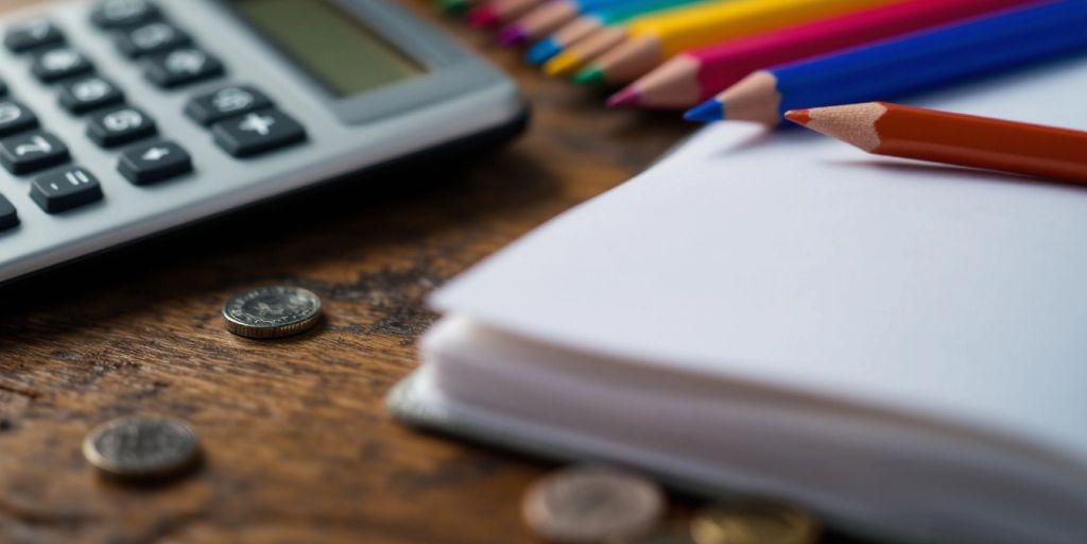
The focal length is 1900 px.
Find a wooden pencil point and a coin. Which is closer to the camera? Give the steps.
Wooden pencil point: at (849, 123), depth ~ 28.8 cm
Coin: at (141, 447), depth ~ 25.7 cm
Compare the depths: 25.7 < 28.8
Closer: coin
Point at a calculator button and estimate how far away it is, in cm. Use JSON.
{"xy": [258, 133], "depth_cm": 31.8}
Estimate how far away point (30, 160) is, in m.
0.306
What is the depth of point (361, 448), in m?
0.259
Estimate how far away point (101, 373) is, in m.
0.278
